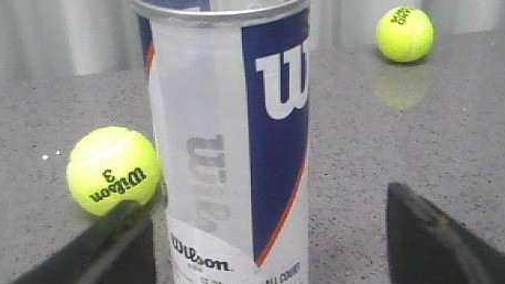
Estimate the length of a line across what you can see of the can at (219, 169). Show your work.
Physical size ≈ 6.6 cm
Endpoints: (163, 169), (307, 169)
Size in pixels = 307 − 163 = 144 px
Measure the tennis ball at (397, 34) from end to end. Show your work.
Physical size ≈ 6.6 cm
Endpoints: (376, 34), (434, 34)
Size in pixels = 434 − 376 = 58 px
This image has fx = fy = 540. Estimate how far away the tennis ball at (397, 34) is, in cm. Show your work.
Distance = focal length × physical size ÷ size in pixels = 540 × 6.6 ÷ 58 = 61.4 cm
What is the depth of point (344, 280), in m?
0.360
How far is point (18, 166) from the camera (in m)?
0.488
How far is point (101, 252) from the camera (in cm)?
9.2
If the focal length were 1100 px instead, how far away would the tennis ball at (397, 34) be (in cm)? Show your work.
Distance = focal length × physical size ÷ size in pixels = 1100 × 6.6 ÷ 58 = 125.2 cm
